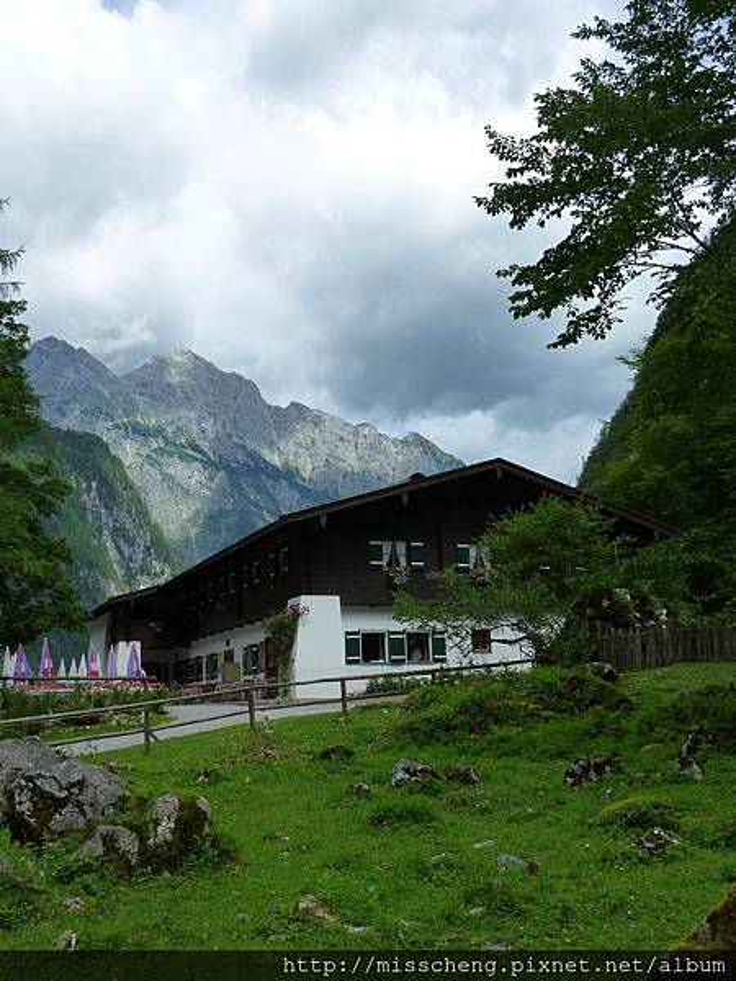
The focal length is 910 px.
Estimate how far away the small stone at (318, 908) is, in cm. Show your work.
Edges: (296, 907), (337, 917)
Real span: about 39.1 cm
Span in the image = sqrt((337 - 296)^2 + (917 - 907)^2) = 42 px
Depth = focal length * real span / span in the image = 910 * 39.1 / 42 = 847.2 cm
